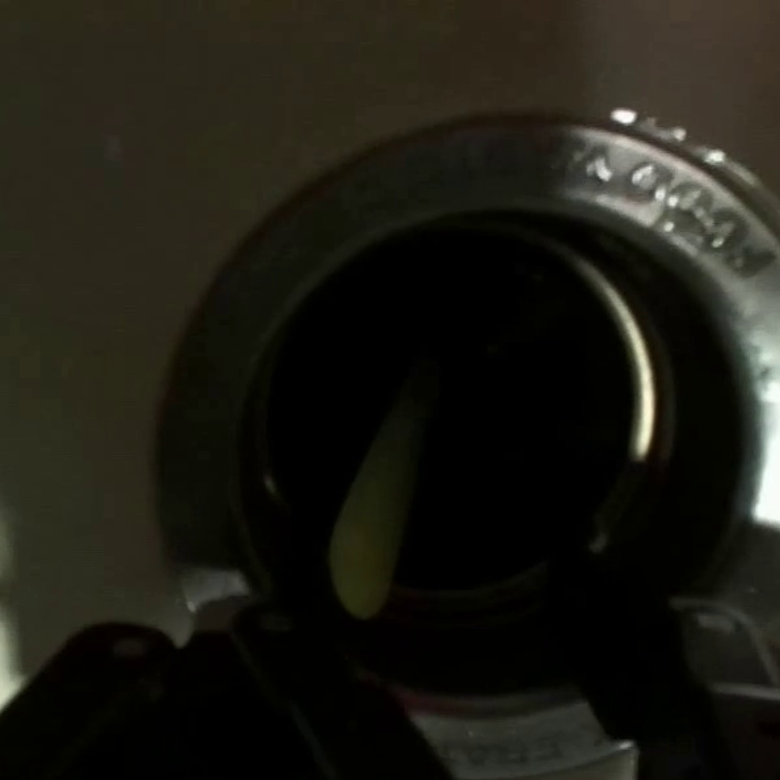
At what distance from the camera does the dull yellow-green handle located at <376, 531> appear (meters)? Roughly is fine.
0.17 m.
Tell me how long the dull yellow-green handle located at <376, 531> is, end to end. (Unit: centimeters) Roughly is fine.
4 cm.
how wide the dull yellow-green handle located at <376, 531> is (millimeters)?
11 mm.
